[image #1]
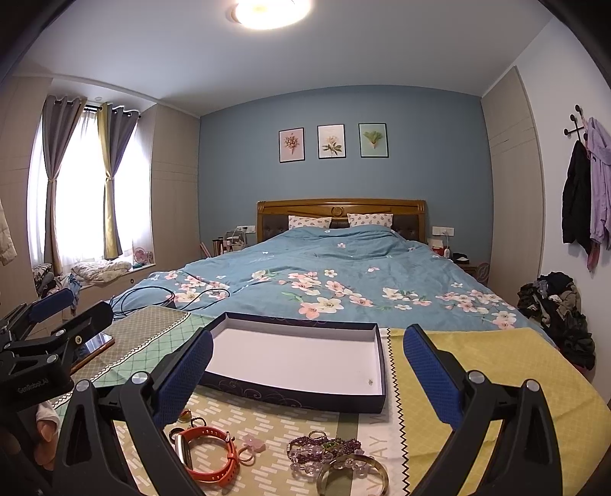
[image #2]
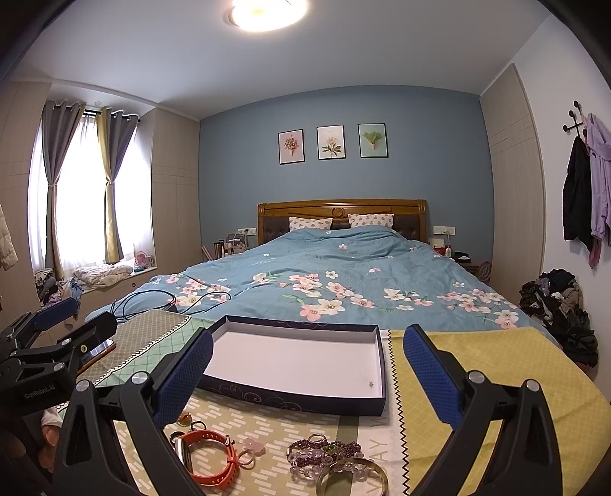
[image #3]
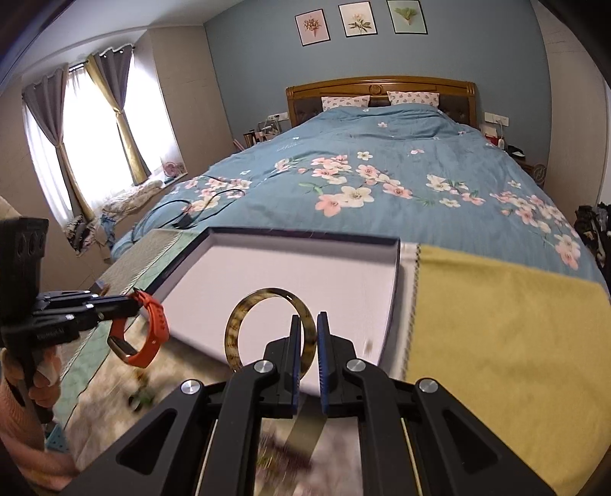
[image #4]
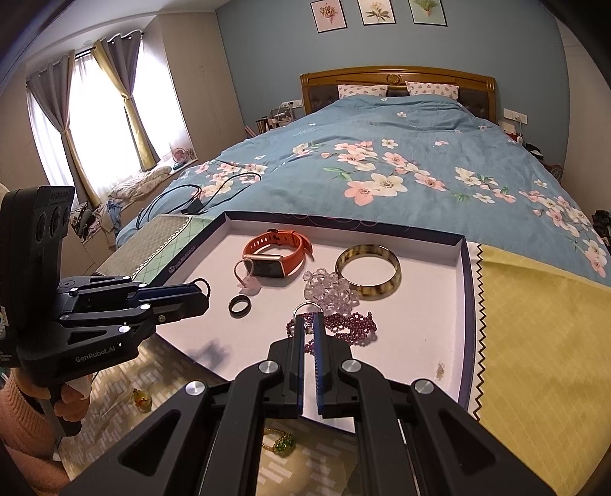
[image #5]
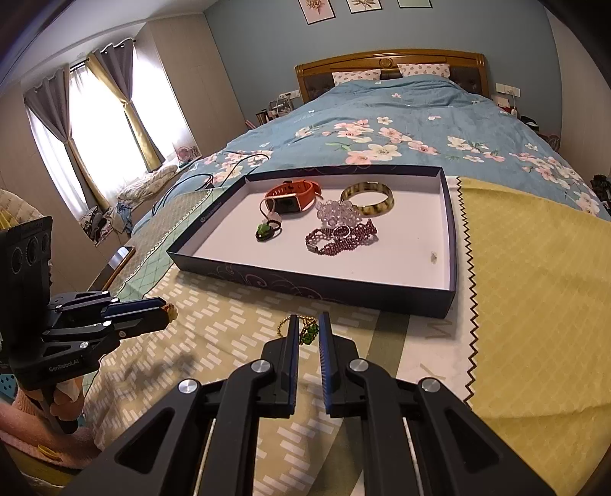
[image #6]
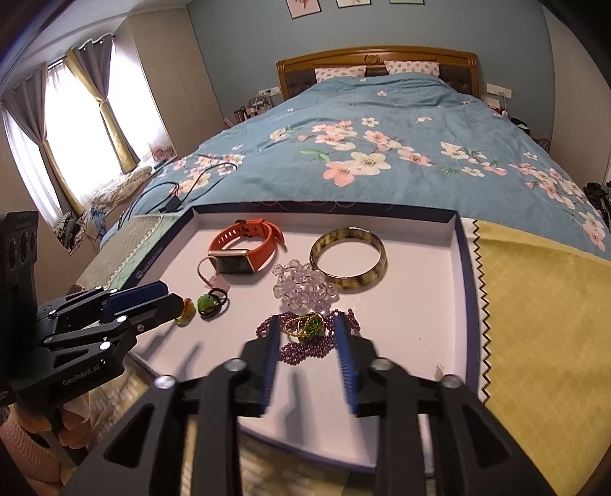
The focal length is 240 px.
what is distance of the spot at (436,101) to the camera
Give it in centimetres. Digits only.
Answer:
102
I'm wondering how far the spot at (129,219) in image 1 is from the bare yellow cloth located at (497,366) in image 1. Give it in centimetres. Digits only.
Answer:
309
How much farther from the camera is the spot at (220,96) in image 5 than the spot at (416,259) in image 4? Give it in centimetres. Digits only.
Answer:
191
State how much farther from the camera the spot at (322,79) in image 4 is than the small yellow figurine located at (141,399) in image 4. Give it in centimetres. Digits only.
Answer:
157
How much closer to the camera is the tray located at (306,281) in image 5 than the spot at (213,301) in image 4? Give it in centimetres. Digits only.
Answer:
6
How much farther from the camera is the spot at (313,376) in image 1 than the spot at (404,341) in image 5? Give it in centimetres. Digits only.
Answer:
16
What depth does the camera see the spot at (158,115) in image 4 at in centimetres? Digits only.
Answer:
177
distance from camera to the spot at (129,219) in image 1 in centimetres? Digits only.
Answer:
212
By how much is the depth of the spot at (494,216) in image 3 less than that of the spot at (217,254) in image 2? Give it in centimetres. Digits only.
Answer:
220
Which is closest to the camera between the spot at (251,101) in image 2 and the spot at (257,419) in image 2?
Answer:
spot at (257,419) in image 2
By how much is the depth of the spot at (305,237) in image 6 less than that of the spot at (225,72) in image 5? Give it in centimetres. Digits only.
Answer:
182
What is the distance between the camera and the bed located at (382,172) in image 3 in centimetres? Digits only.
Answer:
71
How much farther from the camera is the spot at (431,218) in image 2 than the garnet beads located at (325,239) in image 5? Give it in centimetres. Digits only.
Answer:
195
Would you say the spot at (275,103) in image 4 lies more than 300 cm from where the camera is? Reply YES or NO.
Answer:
NO
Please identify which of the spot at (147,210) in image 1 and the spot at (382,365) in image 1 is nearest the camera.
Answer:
spot at (382,365) in image 1
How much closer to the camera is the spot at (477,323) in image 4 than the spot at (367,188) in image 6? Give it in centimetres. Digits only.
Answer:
23
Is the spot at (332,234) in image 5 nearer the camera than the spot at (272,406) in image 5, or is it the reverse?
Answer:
spot at (272,406) in image 5
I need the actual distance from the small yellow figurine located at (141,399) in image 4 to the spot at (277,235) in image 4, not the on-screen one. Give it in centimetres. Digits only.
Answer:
23
